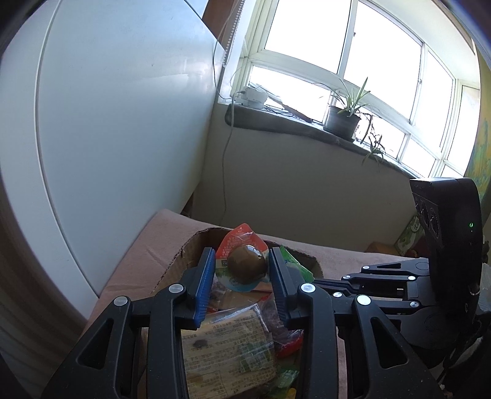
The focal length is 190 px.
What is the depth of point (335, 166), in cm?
66.9
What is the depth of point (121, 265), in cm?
21.9
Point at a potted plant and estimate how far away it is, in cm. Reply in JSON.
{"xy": [341, 122], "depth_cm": 62.0}
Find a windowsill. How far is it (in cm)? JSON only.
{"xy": [246, 118], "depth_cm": 61.4}
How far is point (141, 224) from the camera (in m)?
0.29
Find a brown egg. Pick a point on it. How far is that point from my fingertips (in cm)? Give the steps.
Where the fingertips would meet: pixel (241, 253), depth ≈ 13.1 cm
Brown egg: pixel (246, 263), depth ≈ 10.8 cm
Ahead = object depth - fingertip depth = 10.8 - 13.1 = -2.3 cm
Right of the fingertips ≈ 0.3 cm
Down from the fingertips ≈ 0.1 cm
Distance = sqrt(ahead^2 + right^2 + down^2) = sqrt((-2.3)^2 + 0.3^2 + 0.1^2) = 2.3 cm
